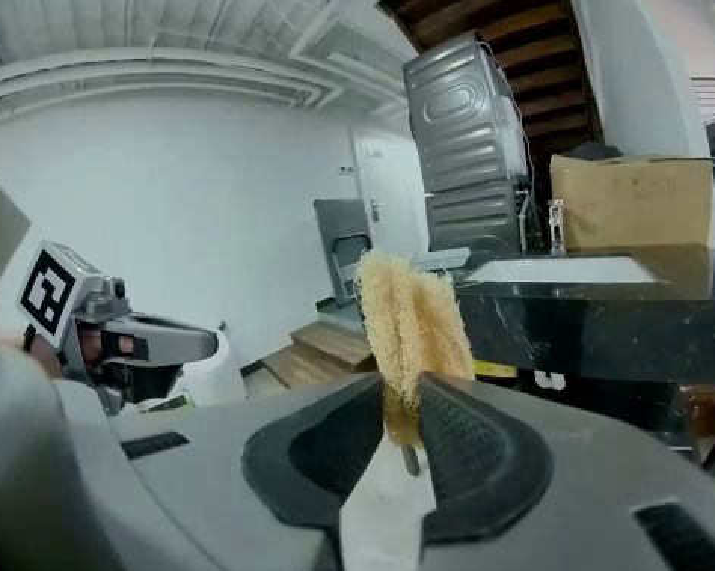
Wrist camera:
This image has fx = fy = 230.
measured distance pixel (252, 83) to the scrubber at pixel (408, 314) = 2.6 m
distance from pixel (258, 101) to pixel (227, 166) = 0.8 m
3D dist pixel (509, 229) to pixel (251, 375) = 2.3 m
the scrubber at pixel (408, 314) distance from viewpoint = 0.1 m
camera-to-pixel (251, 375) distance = 2.0 m
